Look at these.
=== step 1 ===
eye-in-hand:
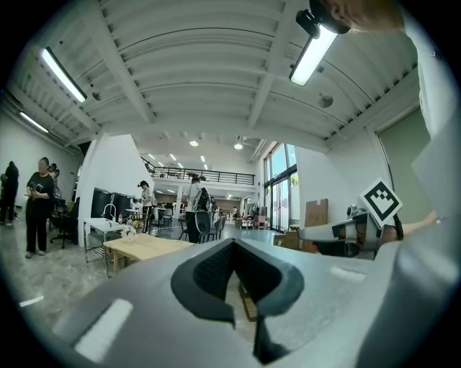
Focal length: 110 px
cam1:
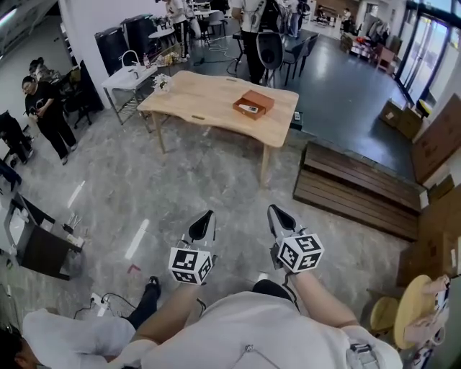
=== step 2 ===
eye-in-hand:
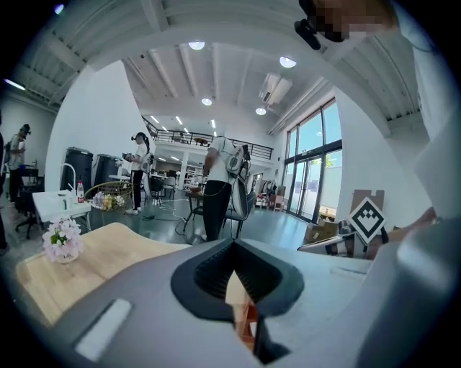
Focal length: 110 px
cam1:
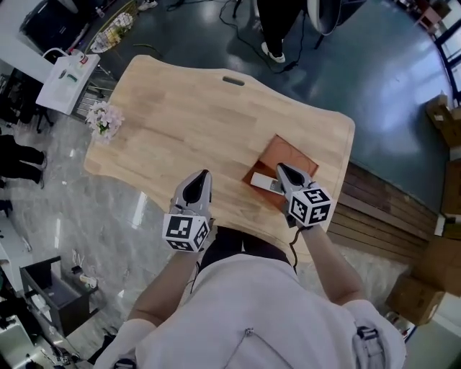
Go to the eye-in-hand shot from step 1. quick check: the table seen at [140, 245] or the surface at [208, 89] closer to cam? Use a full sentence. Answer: Between the table seen at [140, 245] and the surface at [208, 89], the one closer to the camera is the table seen at [140, 245].
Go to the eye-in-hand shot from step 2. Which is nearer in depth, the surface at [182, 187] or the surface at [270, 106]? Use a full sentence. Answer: Of the surface at [182, 187] and the surface at [270, 106], the shallower in depth is the surface at [270, 106].
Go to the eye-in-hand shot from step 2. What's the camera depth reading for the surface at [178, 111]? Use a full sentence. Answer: The distance from the camera to the surface at [178, 111] comes out to 5.72 metres.
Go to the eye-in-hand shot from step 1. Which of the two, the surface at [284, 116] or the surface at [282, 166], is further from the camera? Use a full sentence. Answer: Between the surface at [282, 166] and the surface at [284, 116], the one that lies farther from the camera is the surface at [282, 166].
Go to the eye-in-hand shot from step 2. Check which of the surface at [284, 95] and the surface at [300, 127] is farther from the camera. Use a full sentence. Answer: Comparing the surface at [300, 127] and the surface at [284, 95], the more distant object is the surface at [300, 127].
